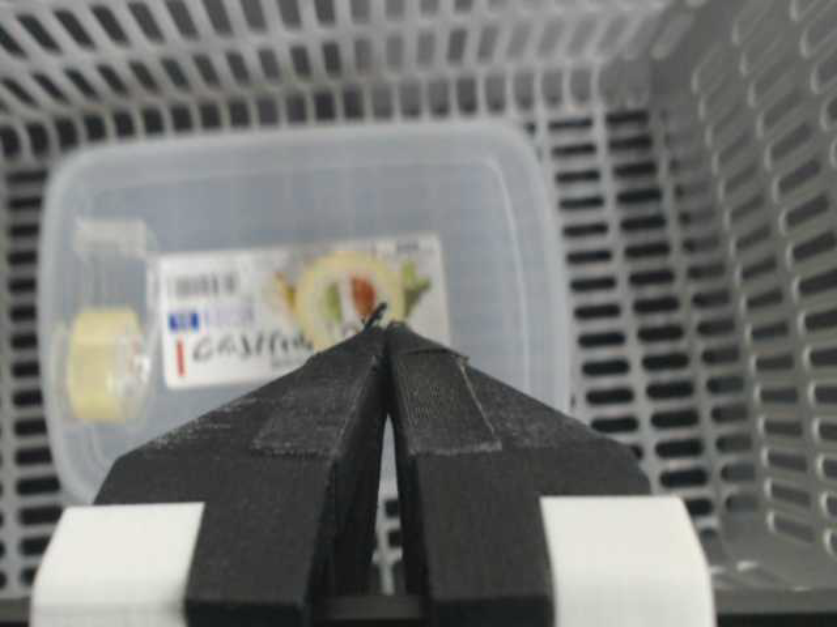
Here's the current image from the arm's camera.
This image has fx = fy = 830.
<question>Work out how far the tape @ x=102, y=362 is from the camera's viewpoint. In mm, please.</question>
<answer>296</answer>
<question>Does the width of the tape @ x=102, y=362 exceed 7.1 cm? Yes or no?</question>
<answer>no</answer>
